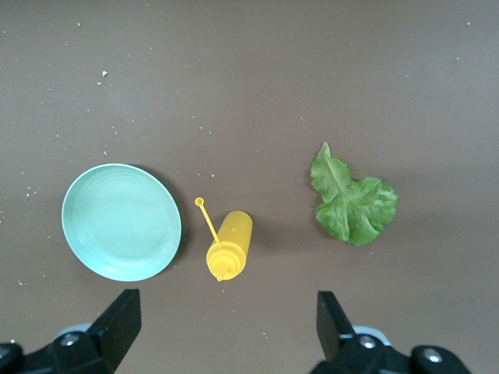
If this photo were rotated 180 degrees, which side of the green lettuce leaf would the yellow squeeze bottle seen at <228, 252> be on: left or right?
Right.
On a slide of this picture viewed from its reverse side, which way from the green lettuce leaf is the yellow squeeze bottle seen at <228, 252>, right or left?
Right.
